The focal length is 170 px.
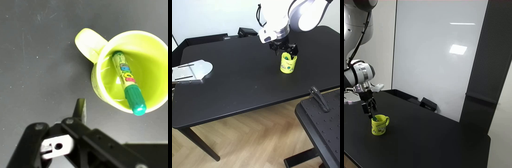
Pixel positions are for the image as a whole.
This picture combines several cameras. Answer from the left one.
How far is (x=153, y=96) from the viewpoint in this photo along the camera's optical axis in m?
0.19

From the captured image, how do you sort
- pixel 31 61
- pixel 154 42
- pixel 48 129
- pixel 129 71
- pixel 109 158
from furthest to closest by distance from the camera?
pixel 31 61
pixel 129 71
pixel 154 42
pixel 48 129
pixel 109 158

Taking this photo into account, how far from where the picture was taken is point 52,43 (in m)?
0.27

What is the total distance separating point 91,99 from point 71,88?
3.4 centimetres

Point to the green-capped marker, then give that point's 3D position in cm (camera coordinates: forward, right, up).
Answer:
(128, 81), at (18.7, 5.0, 0.3)

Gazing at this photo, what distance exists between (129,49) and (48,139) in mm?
170

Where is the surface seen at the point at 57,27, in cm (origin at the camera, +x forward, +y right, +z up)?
(26.8, -4.1, 8.7)

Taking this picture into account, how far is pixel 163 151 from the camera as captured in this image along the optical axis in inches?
3.36

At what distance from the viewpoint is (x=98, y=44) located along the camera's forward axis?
0.20m

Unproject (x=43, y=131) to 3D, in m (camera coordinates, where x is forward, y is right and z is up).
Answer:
(0.105, -0.024, -0.029)

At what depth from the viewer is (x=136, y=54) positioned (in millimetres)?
234

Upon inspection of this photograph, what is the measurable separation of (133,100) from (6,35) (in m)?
0.21

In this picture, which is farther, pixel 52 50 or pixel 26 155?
pixel 52 50

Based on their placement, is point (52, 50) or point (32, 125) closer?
point (32, 125)

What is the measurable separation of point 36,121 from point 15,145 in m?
0.05

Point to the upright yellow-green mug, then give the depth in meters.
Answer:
(153,70), 0.212 meters

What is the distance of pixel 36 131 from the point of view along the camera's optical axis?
0.10 m

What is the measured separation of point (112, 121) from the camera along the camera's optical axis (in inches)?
10.52

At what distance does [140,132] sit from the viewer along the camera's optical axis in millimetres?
268
